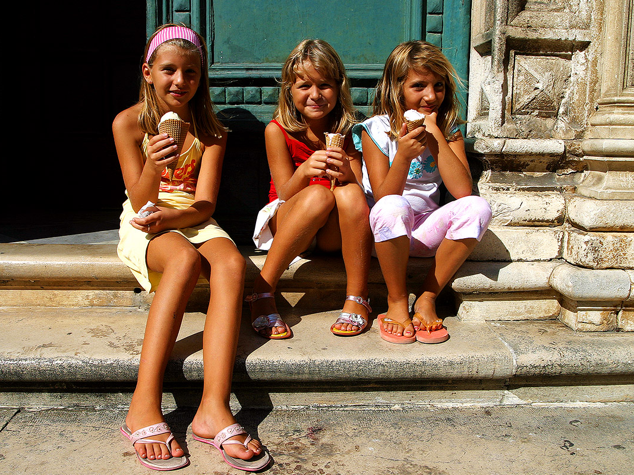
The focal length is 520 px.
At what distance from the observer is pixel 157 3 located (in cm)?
298

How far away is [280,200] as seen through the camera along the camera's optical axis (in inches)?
103

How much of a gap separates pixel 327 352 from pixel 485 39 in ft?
5.92

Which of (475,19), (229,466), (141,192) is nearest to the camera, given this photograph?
(229,466)

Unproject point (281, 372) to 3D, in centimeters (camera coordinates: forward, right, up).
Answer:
(211, -14, -54)

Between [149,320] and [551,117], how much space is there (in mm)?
2203

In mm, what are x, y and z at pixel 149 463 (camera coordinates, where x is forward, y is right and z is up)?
(1716, -552, -745)

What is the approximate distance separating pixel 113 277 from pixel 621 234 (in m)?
2.45

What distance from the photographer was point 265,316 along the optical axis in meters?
2.37

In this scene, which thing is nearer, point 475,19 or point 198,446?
point 198,446

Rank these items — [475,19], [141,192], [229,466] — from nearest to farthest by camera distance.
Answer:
[229,466], [141,192], [475,19]

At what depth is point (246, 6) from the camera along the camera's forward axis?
3025mm

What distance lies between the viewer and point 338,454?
5.98 feet

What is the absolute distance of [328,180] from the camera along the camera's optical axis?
2.72 m

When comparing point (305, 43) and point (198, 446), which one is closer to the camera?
point (198, 446)

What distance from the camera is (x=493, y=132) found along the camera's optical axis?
8.80ft

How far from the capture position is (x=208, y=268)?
89.6 inches

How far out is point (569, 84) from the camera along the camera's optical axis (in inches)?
106

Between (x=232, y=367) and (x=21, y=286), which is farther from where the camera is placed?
(x=21, y=286)

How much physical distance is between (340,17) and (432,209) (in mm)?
1287

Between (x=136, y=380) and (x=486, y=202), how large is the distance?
169cm

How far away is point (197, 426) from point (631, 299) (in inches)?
79.3

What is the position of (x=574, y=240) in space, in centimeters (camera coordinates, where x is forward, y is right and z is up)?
(253, 124, -2)
